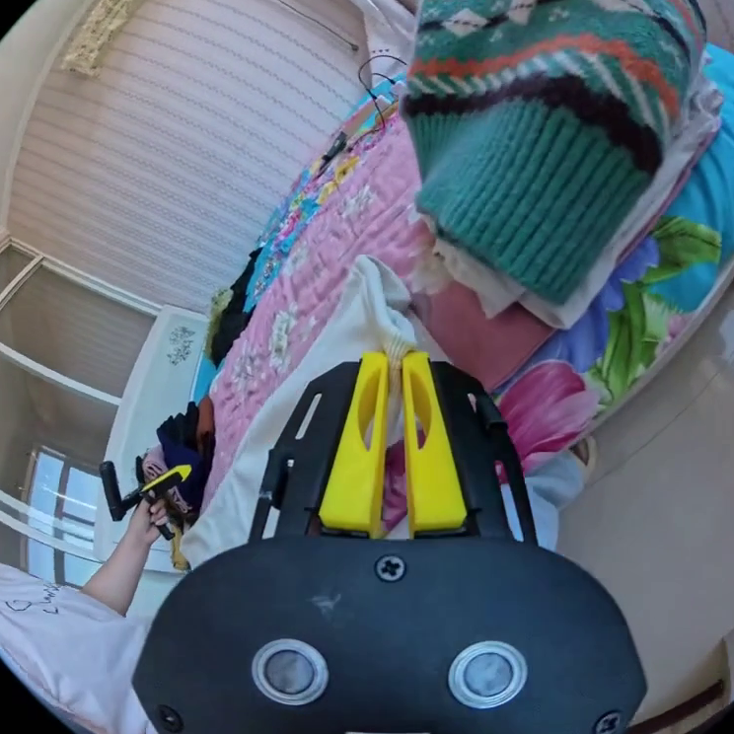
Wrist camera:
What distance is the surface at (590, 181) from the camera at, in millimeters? 80mm
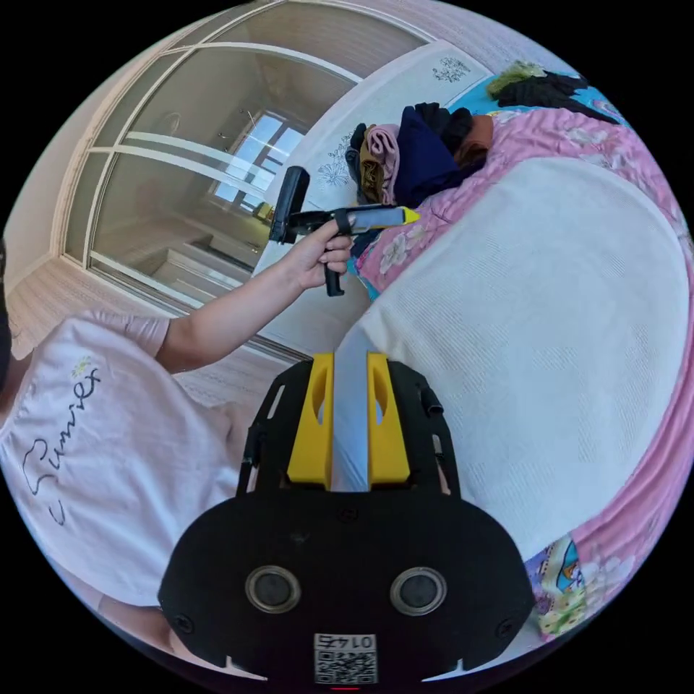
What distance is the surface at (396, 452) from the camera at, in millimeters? 65mm
